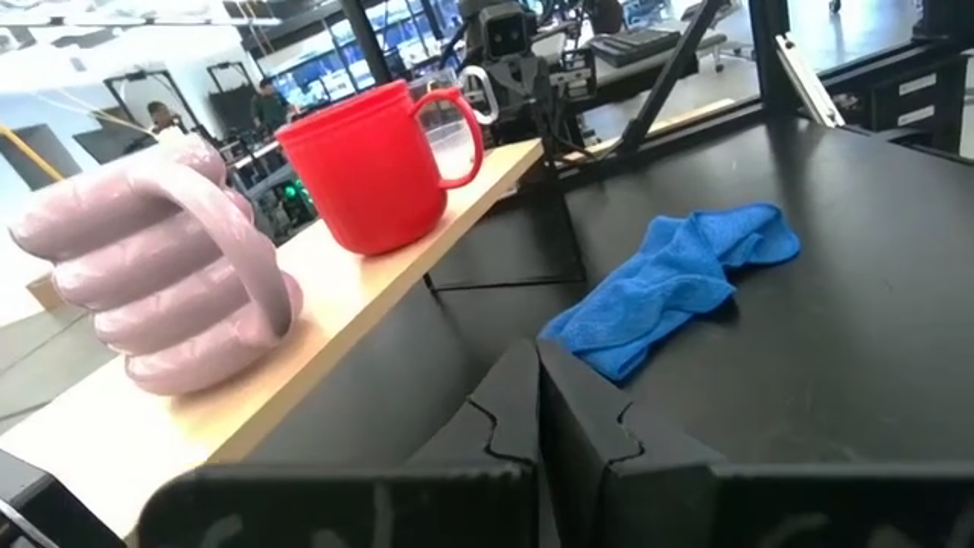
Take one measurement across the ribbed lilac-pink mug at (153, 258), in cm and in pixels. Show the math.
Physical size ~ 10.1 cm
Edge pixels: (99, 169), (226, 379)
Size in the image = sqrt((226 - 99)**2 + (379 - 169)**2) = 245 px
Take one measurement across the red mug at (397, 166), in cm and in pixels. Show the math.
Physical size ~ 9.1 cm
Edge pixels: (358, 95), (433, 230)
Size in the image = sqrt((433 - 358)**2 + (230 - 95)**2) = 154 px
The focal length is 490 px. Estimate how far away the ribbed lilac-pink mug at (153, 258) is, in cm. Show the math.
Distance from the camera = focal length * physical size / size in the image = 490 * 10.1 / 245 = 20.2 cm
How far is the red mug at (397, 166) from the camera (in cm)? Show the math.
Distance from the camera = focal length * physical size / size in the image = 490 * 9.1 / 154 = 29.0 cm
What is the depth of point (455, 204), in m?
0.357
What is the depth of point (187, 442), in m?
0.203
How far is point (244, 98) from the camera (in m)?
4.402
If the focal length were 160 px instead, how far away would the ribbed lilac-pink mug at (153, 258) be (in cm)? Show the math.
Distance from the camera = focal length * physical size / size in the image = 160 * 10.1 / 245 = 6.6 cm
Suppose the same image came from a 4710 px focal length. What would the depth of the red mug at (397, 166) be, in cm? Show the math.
Distance from the camera = focal length * physical size / size in the image = 4710 * 9.1 / 154 = 278.3 cm
